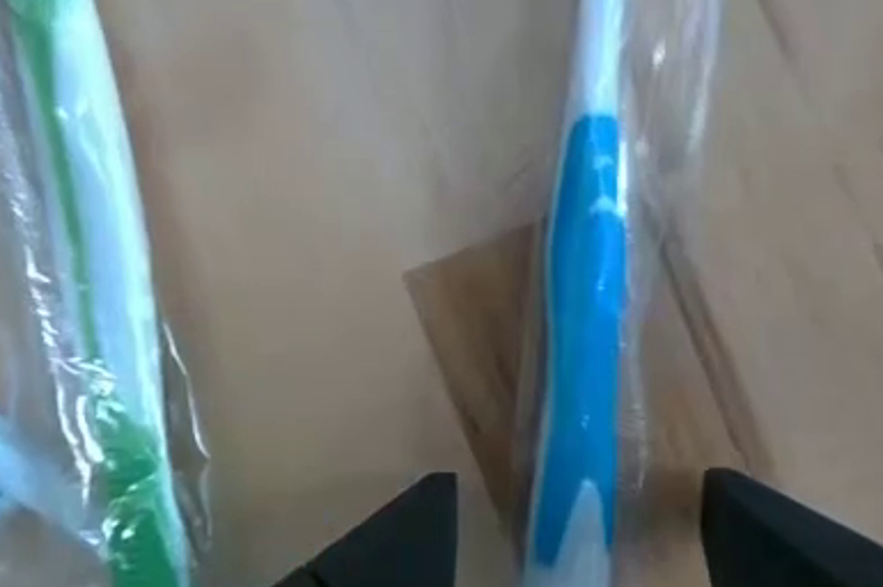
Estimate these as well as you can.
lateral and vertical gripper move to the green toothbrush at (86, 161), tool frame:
Left by 73 millimeters, then up by 46 millimeters
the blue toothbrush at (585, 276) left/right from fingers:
Left by 2 millimeters
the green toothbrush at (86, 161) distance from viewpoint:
105 millimeters
